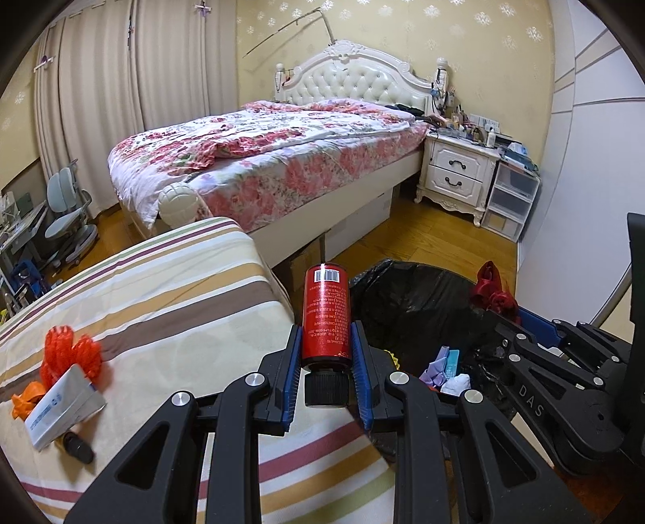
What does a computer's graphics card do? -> It processes images and video so they can be shown on a screen.
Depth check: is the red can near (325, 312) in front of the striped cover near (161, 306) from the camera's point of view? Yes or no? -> yes
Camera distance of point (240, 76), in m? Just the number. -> 2.297
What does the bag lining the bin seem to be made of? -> Thin black plastic.
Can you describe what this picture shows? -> A robotic gripper holds a red cylindrical container with a black cap in a bedroom, with a floral-covered bed, a striped cover and a bin lined with a black bag nearby.
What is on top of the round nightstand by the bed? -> The nightstand is boxy, not round; various small items are on it.
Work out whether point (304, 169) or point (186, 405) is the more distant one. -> point (304, 169)
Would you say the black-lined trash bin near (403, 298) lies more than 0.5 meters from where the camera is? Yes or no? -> no
